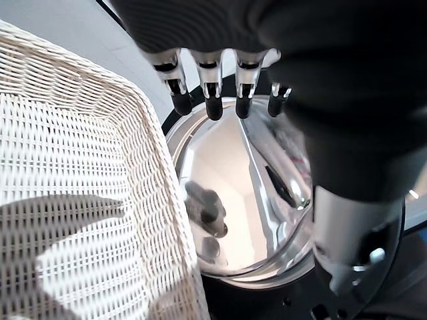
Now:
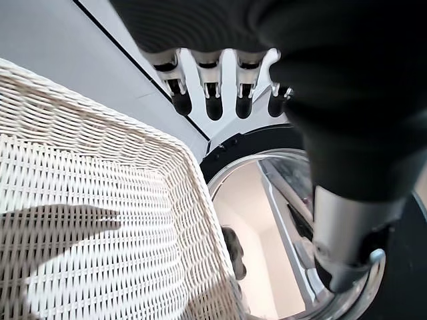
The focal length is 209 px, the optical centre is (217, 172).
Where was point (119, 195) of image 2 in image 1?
[54, 140]
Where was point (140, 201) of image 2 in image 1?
[84, 149]
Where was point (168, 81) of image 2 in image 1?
on the gripper
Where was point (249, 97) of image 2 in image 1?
on the gripper
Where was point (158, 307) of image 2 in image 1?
[105, 257]
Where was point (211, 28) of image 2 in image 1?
on the gripper
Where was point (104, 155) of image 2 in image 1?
[32, 93]
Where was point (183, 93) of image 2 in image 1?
on the gripper
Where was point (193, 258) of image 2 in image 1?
[148, 210]
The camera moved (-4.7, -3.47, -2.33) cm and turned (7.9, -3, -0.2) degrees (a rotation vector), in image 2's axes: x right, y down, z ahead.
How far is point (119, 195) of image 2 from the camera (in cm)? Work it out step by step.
Match in image 1: (54, 140)
Lens distortion: small
Corrected for the turn = (54, 140) rotated by (-7.9, 3, 0.2) degrees = (73, 169)
Disparity in x = 73 − 119 = -46 px
Pixels from centre = 73 − 217 = -144 px
Depth = (focal length × move right − pixels from centre × move ahead) ÷ disparity = (209 × (-4.7) − (-144) × (-2.33)) ÷ (-46) = (-982.3 − 335.52) ÷ (-46) = -1317.82 ÷ (-46) = 28.6 cm
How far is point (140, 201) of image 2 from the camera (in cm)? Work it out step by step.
Match in image 1: (84, 149)
Lens distortion: small
Corrected for the turn = (84, 149) rotated by (-7.9, 3, 0.2) degrees = (100, 178)
Disparity in x = 100 − 140 = -40 px
Pixels from centre = 100 − 217 = -117 px
Depth = (focal length × move right − pixels from centre × move ahead) ÷ disparity = (209 × (-4.7) − (-117) × (-2.33)) ÷ (-40) = (-982.3 − 272.61) ÷ (-40) = -1254.91 ÷ (-40) = 31.4 cm
